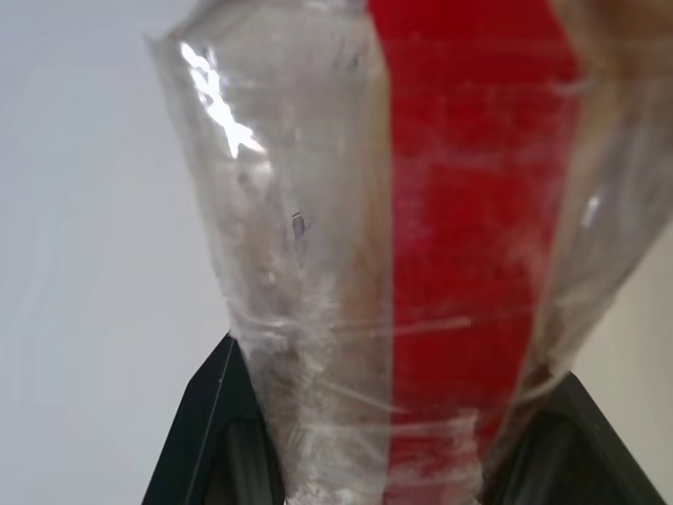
<question>Distance, point (190, 390) to point (596, 447)? Answer in centimetres.</question>
<answer>6.5 centimetres</answer>
<question>Tell me the distance between the camera and point (596, 447). Answer in centimetres.</question>
<answer>6.3 centimetres</answer>
<question>Where along the depth axis is point (477, 487), counting from the camera? Answer in centimetres.</question>
<answer>6.8 centimetres</answer>
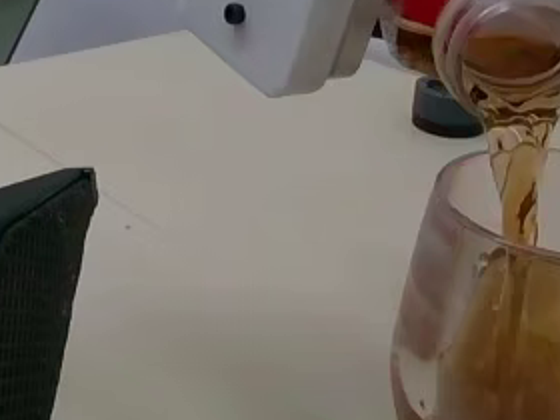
<question>Distance, point (423, 337) to point (27, 307)? Answer in centimetres.</question>
<answer>15.9 centimetres</answer>
<question>Tell me the distance between the camera and point (533, 161). Answer in centimetres.</question>
<answer>21.3 centimetres</answer>
<question>Where along the depth axis is point (425, 345), counting from the camera? Answer in centimetres.</question>
<answer>22.2 centimetres</answer>
